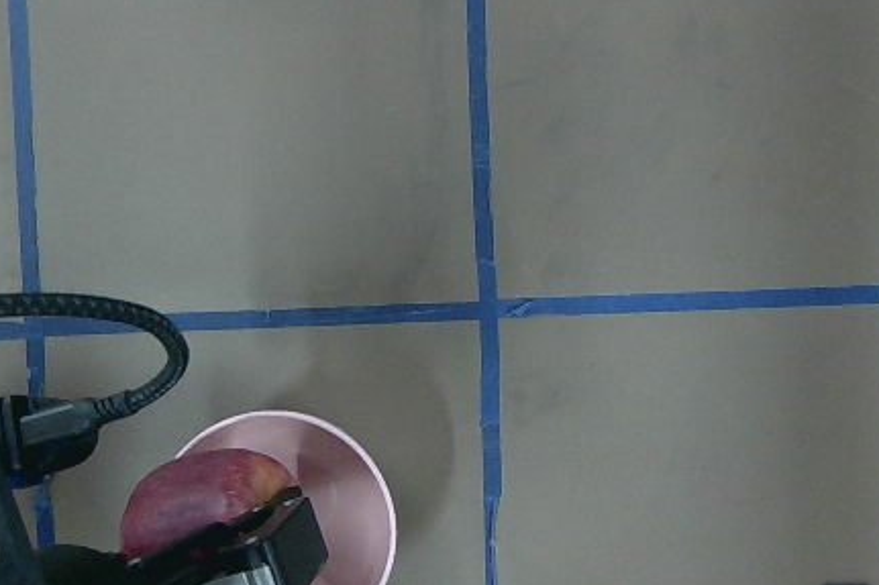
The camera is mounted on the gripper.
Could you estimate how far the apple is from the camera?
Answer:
It's about 364 millimeters away.
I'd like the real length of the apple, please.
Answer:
Best guess, 69 millimeters.
